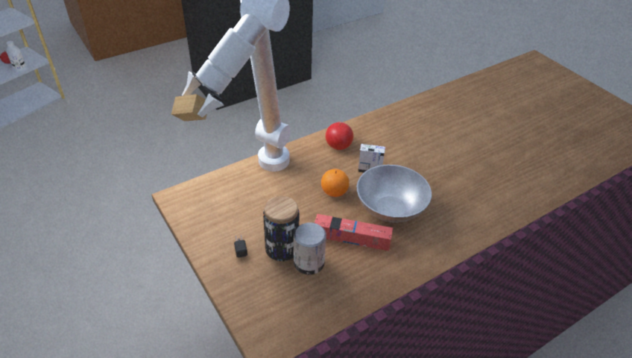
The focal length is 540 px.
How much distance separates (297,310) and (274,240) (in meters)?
0.17

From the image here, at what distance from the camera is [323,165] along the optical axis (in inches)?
61.23

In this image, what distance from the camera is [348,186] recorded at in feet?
4.72

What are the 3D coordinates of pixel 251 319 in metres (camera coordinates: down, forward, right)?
(0.309, 1.181, -0.142)

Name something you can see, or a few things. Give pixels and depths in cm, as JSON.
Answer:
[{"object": "block", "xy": [188, 107], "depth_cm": 108.3}, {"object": "box", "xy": [370, 156], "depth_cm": 149.1}, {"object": "jar", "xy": [280, 227], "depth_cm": 120.6}, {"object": "plug", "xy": [240, 247], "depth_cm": 129.2}]

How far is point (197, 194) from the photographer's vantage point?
145.6 centimetres

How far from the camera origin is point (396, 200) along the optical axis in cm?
145.4

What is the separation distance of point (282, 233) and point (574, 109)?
3.781ft

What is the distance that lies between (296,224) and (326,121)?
1572 mm

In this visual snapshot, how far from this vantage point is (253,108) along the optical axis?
2812 mm

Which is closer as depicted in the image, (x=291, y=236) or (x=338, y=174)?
(x=291, y=236)

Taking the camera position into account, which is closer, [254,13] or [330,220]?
[254,13]

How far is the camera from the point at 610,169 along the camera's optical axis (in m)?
1.57

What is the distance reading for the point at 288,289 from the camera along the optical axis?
1241 millimetres

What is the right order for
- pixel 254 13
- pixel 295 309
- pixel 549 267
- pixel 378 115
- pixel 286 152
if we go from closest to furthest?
pixel 254 13
pixel 295 309
pixel 549 267
pixel 286 152
pixel 378 115

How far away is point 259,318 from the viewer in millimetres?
1184

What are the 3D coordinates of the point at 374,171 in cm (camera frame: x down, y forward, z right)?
(-2.1, 145.4, 15.9)

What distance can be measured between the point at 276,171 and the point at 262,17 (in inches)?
22.17
